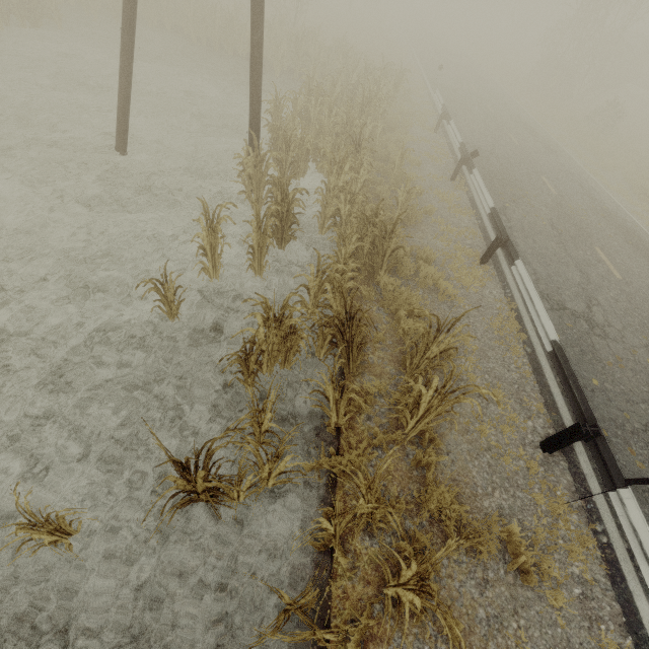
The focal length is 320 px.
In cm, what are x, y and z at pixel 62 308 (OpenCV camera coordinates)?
(-460, -28, 570)

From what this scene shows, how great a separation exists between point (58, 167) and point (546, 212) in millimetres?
14796

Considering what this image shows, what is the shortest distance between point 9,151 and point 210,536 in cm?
1055

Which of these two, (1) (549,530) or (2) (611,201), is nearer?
(1) (549,530)

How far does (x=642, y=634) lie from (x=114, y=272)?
969 centimetres

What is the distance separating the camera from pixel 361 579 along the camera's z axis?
153 inches

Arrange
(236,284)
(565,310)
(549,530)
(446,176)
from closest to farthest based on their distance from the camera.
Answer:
(549,530) < (236,284) < (565,310) < (446,176)

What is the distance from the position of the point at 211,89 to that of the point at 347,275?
13171mm

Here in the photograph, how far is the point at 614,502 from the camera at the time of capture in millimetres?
4402

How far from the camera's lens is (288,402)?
212 inches

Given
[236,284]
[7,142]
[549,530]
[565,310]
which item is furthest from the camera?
[7,142]

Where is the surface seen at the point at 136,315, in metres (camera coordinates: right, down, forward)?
(-3.42, -0.16, 5.89)

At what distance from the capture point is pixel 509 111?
20.7 metres

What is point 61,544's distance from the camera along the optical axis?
3.74 metres

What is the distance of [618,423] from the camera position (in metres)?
5.88

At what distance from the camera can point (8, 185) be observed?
7.47 metres

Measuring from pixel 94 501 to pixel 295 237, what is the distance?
235 inches

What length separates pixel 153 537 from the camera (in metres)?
3.94

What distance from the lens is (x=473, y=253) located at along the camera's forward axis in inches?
345

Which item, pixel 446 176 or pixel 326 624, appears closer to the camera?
pixel 326 624

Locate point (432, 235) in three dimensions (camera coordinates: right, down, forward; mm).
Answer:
(3066, -2519, 9211)
